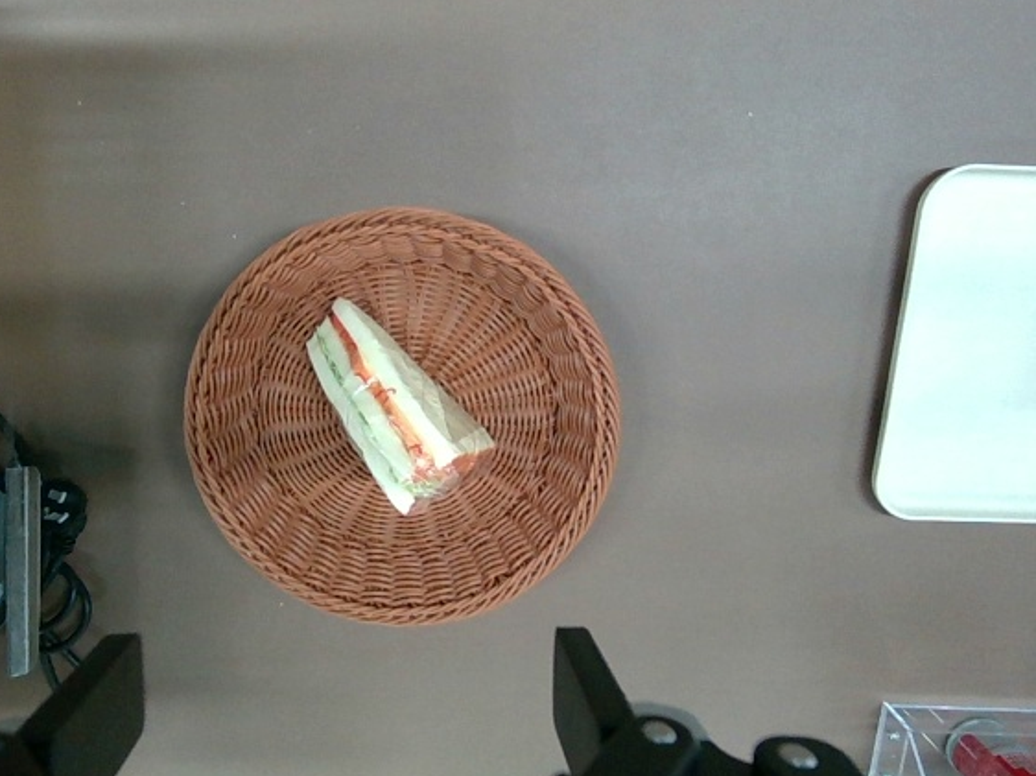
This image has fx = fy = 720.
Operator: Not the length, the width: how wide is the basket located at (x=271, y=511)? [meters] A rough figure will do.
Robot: 0.29 meters
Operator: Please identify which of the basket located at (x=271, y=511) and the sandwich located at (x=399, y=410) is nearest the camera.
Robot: The sandwich
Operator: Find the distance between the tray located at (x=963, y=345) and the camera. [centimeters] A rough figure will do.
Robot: 53 centimeters
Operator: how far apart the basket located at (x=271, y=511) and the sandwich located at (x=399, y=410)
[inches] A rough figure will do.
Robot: 6 inches
